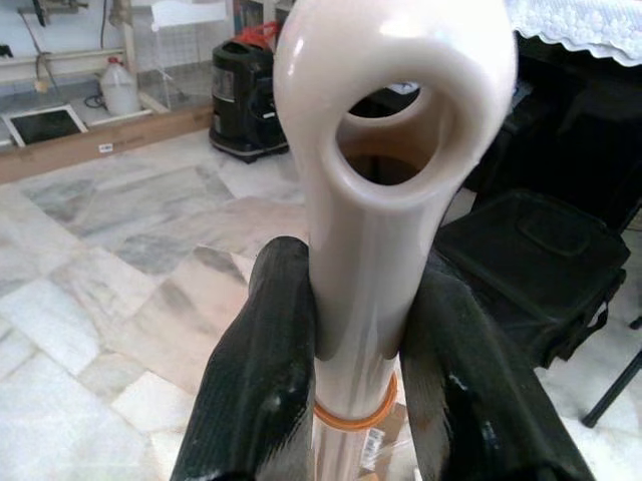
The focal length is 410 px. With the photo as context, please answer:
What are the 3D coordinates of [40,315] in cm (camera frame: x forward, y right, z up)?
(97.9, -68.7, -18.5)

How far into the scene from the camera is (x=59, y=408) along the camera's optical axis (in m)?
0.826

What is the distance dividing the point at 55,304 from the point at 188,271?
0.320 metres

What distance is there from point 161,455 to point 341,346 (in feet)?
2.812

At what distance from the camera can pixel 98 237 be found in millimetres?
1198

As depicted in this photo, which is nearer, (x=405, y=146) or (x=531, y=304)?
(x=405, y=146)

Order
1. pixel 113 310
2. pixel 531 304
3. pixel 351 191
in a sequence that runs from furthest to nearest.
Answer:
pixel 113 310, pixel 531 304, pixel 351 191

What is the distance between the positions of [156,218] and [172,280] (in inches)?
11.00

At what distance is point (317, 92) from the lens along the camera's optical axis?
0.204 ft

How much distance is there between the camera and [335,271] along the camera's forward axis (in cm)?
7.1

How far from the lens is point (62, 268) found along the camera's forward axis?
1097mm

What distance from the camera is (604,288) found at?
0.922 m

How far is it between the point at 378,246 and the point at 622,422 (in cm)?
115.3

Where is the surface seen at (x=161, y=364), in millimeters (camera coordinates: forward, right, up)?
(911, -370, -281)

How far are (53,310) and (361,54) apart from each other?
116.6 centimetres

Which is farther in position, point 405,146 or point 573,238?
point 573,238

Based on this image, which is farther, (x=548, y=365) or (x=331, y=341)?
(x=548, y=365)

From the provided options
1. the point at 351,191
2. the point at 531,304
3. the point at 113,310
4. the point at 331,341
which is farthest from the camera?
the point at 113,310

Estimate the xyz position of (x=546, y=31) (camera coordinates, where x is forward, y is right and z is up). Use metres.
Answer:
(0.996, 0.531, 0.502)

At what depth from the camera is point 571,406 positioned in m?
0.935

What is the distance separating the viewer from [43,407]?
32.48 inches

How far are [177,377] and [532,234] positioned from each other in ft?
2.951

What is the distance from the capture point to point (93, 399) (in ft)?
2.769
